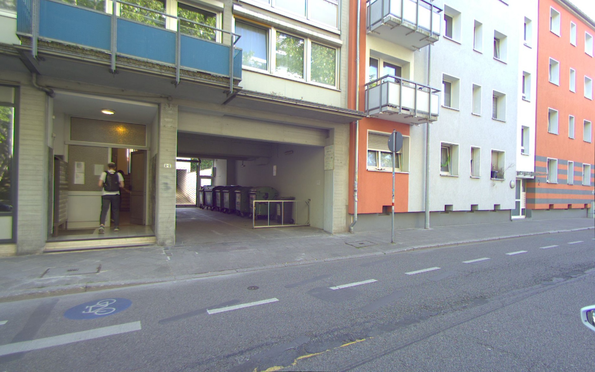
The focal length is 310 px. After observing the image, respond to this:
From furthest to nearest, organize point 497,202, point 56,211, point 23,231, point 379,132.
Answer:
point 497,202, point 379,132, point 56,211, point 23,231

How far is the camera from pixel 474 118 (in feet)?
45.7

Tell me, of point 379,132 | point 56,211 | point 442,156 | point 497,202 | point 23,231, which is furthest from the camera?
point 497,202

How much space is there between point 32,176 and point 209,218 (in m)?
6.80

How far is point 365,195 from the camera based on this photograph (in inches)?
416

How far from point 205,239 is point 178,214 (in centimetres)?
636

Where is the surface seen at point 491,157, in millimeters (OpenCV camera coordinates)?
(9547, -1474, 15226)

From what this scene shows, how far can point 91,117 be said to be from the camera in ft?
28.7

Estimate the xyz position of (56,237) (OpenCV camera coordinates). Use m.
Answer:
(-5.40, 1.05, 6.77)

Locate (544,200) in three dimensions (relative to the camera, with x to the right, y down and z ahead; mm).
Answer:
(14048, 674, 17510)

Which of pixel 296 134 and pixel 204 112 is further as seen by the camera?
pixel 296 134

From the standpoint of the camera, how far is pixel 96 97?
22.8 ft

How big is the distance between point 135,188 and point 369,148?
321 inches

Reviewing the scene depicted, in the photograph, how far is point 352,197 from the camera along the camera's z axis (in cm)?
1028

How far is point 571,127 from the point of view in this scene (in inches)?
760

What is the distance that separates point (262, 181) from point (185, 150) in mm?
3928

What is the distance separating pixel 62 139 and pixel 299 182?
7.63 meters

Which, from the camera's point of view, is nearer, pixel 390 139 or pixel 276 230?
pixel 390 139

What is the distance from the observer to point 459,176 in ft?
43.8

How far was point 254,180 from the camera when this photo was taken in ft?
53.6

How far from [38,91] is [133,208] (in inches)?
177

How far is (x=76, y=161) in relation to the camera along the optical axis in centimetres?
857

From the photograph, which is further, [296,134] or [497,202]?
[497,202]
